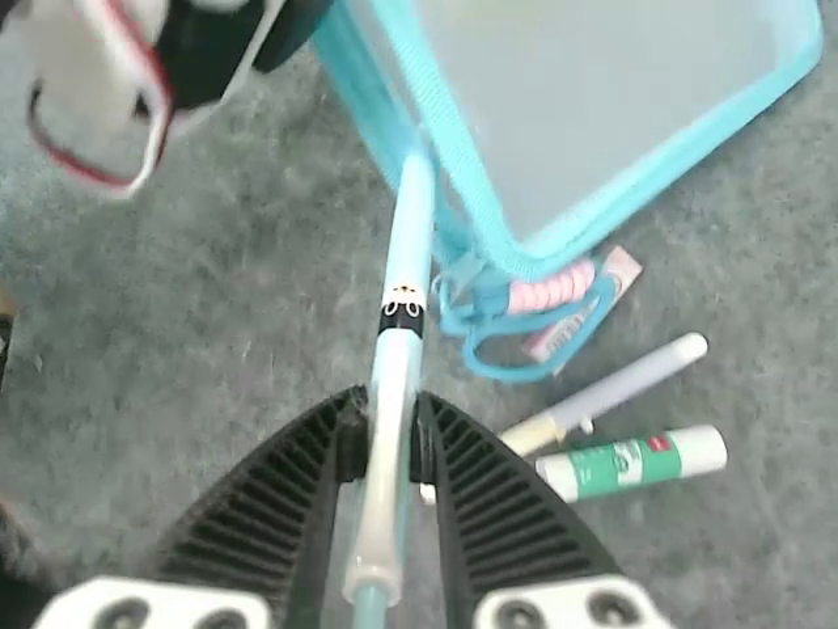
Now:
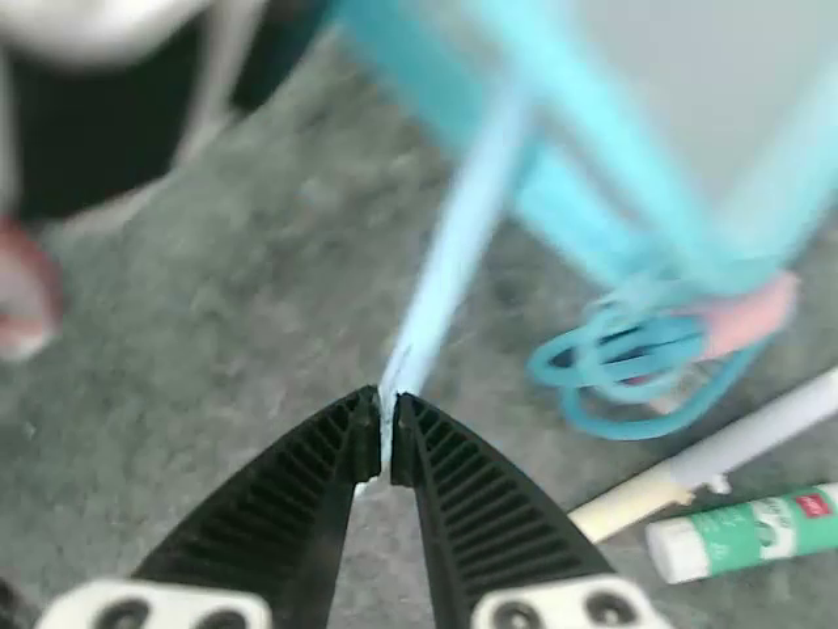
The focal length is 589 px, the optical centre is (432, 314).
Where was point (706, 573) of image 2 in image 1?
[576, 495]
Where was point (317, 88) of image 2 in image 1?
[296, 106]
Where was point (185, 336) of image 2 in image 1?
[176, 289]
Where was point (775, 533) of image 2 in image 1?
[627, 463]
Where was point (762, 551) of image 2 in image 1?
[618, 477]
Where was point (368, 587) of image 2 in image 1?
hidden
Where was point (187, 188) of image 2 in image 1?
[189, 173]
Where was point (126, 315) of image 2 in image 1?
[129, 269]
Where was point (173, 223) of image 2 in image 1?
[175, 199]
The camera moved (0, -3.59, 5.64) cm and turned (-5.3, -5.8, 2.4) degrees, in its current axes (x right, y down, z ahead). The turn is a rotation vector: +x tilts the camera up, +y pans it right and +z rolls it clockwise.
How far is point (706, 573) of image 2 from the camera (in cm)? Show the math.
Match in image 1: (576, 495)
Lens distortion: small
With the camera's turn undone = (576, 495) rotated by (5.3, 5.8, -2.4) degrees = (643, 434)
Parallax in y = 434 - 573 = -139 px
Pixels from centre = 434 - 314 = 120 px
Depth = (focal length × move down - pixels from centre × move ahead) / parallax = (589 × (-3.59) - 120 × 5.64) / (-139) = (-2114.51 - 676.8) / (-139) = -2791.31 / (-139) = 20.1 cm
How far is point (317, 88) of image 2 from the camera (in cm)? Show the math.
Match in image 1: (296, 106)
Lens distortion: small
With the camera's turn undone = (296, 106) rotated by (5.3, 5.8, -2.4) degrees = (344, 52)
Parallax in y = 52 - 88 = -36 px
Pixels from centre = 52 - 314 = -262 px
Depth = (focal length × move down - pixels from centre × move ahead) / parallax = (589 × (-3.59) - (-262) × 5.64) / (-36) = (-2114.51 - (-1477.68)) / (-36) = -636.83 / (-36) = 17.7 cm
